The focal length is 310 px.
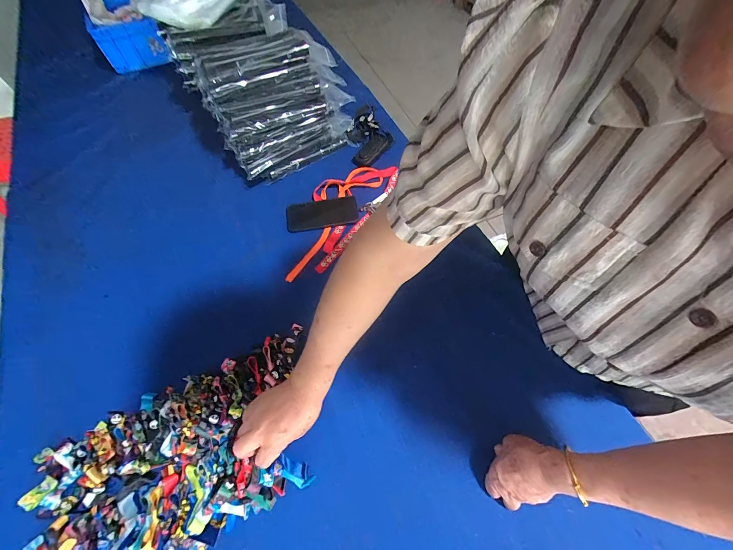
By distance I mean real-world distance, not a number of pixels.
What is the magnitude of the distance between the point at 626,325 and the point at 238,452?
0.473 m

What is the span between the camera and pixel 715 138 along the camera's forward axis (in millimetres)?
153

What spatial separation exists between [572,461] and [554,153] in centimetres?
38.0

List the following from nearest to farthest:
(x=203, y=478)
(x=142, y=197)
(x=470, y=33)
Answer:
(x=470, y=33)
(x=203, y=478)
(x=142, y=197)

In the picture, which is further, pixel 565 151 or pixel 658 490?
pixel 658 490

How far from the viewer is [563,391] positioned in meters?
0.578

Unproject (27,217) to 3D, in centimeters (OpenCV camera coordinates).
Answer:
(-77.7, -13.2, 72.0)

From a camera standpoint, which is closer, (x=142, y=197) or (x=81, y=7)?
(x=142, y=197)

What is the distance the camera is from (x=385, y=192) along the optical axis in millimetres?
797

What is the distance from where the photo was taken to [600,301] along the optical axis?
0.237 meters

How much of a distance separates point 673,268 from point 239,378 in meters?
0.585

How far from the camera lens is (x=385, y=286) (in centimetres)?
40.3

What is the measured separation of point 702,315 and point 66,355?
37.34 inches

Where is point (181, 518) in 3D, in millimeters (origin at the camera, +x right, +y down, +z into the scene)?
(-271, 356, 461)

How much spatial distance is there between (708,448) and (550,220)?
29.9 centimetres

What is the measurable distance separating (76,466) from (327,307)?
1.599 feet

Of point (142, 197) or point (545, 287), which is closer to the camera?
point (545, 287)

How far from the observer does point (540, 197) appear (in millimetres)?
230

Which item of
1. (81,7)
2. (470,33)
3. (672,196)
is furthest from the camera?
(81,7)

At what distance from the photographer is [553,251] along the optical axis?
0.237 metres

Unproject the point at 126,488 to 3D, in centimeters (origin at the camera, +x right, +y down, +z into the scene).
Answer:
(-37.1, 32.9, 48.5)

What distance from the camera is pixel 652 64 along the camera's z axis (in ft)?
0.526

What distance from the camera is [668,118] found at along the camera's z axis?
14.6cm
